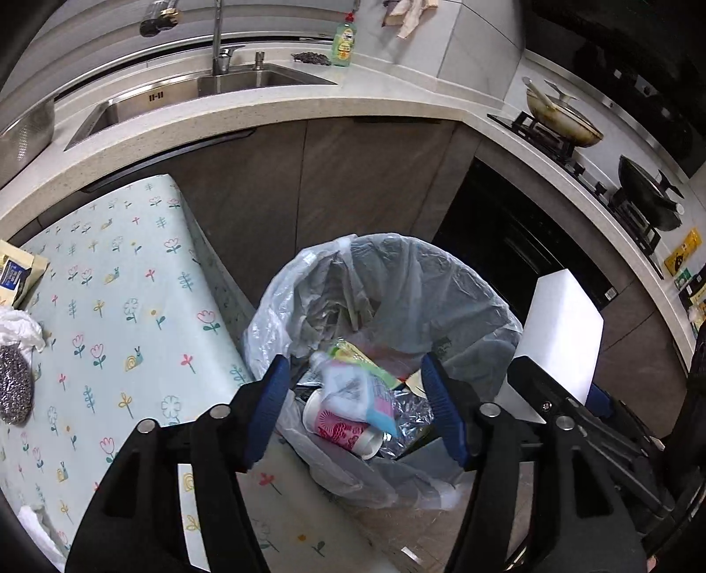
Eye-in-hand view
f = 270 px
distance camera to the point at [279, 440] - 0.148 m
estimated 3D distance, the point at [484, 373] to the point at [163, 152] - 0.518 m
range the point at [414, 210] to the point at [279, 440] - 0.904 m
